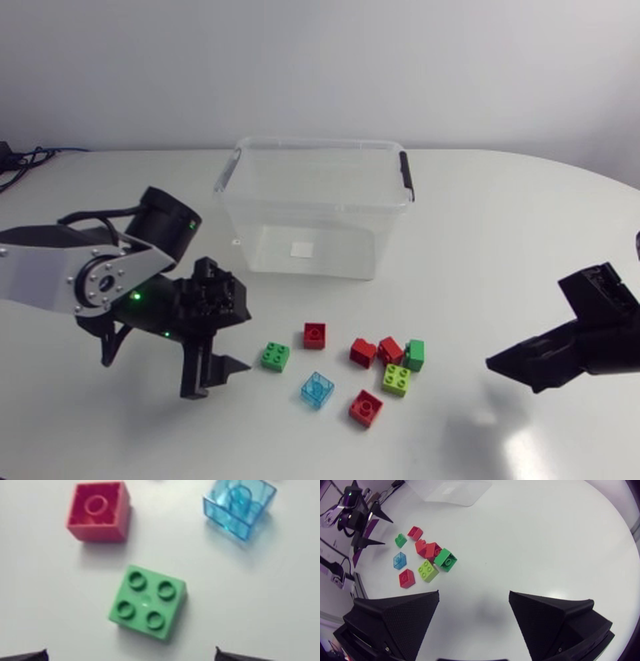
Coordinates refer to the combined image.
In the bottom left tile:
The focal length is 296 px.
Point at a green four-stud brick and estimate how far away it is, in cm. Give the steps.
Pixel: (149, 602)
Edge pixels: (118, 590), (178, 613)
Apparent size = √((178 - 118)² + (613 - 590)²) = 64 px
Real size ≈ 3.3 cm
Depth = focal length × real size / apparent size = 296 × 3.3 / 64 = 15.3 cm
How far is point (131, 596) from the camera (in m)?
0.155
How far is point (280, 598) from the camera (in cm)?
15.1
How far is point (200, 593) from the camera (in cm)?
16.3
